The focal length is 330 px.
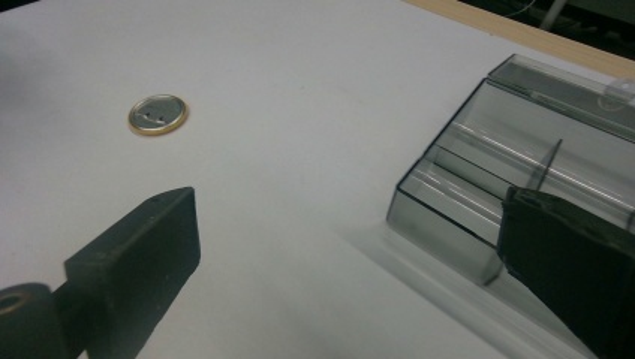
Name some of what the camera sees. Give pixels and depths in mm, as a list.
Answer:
- disc [156, 114]: 253 mm
- box [524, 150]: 236 mm

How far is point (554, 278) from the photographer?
0.240 feet

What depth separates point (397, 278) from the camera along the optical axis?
181 millimetres

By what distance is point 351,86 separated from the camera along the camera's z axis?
0.934 feet

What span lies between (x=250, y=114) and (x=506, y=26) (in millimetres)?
313

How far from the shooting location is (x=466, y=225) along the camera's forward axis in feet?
0.661

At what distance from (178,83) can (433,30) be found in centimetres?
26.5

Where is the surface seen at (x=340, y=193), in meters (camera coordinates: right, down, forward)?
(0.016, 0.010, 0.216)

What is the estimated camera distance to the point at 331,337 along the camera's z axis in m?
0.162

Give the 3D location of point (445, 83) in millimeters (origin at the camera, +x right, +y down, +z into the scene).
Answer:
(115, -86, 291)

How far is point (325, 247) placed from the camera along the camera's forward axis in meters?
0.192

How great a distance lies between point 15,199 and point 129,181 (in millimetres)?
68

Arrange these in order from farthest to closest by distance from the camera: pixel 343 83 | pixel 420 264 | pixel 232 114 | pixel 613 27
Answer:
1. pixel 613 27
2. pixel 343 83
3. pixel 232 114
4. pixel 420 264

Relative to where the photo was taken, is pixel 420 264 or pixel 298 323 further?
pixel 420 264

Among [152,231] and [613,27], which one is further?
[613,27]

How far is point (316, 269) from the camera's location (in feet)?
0.602

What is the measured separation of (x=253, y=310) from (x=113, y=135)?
0.173 m

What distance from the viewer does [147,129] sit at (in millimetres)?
243
